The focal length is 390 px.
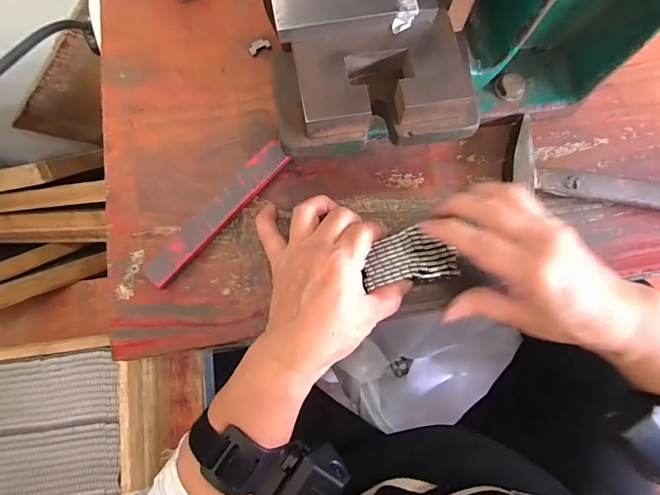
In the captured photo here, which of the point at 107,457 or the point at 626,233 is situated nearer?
the point at 626,233

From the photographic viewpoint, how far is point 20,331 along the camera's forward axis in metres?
0.523

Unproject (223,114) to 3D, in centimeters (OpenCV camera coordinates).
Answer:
(-9.4, -11.8, 34.5)

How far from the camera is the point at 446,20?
246mm

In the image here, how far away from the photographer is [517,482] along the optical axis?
16.73 inches

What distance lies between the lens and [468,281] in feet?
0.998

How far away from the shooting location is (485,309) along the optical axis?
0.265 meters

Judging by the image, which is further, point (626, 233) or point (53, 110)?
point (53, 110)

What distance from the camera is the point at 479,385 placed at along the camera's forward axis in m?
0.701

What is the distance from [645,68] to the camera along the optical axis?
0.361 meters

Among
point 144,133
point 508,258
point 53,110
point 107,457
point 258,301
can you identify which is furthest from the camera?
point 53,110

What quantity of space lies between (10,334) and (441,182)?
58.2cm

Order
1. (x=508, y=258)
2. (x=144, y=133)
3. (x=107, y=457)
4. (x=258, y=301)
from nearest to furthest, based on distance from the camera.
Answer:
(x=508, y=258)
(x=258, y=301)
(x=144, y=133)
(x=107, y=457)

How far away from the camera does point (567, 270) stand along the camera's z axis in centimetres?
23.7

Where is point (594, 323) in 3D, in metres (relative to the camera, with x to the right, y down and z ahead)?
(0.159, 0.046, 0.234)

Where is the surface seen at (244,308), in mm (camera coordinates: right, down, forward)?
(-68, 48, 307)

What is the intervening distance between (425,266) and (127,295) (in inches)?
9.30

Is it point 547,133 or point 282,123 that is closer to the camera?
point 282,123

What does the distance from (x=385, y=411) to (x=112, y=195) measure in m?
0.656

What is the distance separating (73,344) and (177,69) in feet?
1.095

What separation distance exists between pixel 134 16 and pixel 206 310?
0.942 feet

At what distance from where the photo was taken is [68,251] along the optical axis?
63.4 cm
